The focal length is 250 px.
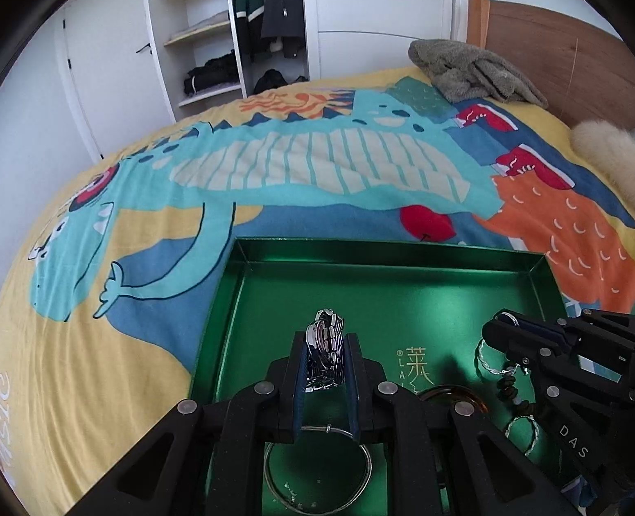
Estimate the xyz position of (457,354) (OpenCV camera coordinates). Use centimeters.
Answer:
(10.7, 7.3, 16.1)

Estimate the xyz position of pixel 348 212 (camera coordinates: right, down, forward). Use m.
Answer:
(0.031, -0.046, 0.253)

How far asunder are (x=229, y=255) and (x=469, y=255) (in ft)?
0.666

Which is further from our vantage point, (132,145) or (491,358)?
(132,145)

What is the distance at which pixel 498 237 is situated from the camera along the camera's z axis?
21.7 cm

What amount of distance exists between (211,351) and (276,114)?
52.1cm

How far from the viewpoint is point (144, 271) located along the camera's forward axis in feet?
0.770

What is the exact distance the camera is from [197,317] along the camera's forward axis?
0.196 meters

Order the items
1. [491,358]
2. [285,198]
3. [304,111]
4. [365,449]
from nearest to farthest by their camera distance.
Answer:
[365,449] → [491,358] → [285,198] → [304,111]

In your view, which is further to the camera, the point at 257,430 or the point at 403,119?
the point at 403,119

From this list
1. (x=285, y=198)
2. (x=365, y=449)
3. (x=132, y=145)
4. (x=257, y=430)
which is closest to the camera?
(x=257, y=430)

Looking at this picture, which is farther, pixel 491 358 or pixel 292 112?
pixel 292 112

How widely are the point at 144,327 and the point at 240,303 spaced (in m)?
0.102

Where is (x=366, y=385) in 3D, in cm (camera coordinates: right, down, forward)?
(1.7, 4.5, 8.0)

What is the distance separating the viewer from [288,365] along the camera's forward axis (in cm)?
9.2

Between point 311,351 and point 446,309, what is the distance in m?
0.134

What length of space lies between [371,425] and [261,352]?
12.9cm

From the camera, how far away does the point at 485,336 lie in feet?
0.423

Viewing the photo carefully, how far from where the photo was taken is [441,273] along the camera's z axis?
0.206 m

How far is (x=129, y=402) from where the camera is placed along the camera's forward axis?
0.144 meters

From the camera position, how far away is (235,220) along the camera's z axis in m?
0.265

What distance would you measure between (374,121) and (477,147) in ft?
0.652

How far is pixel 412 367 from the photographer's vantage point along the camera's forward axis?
16.1 cm
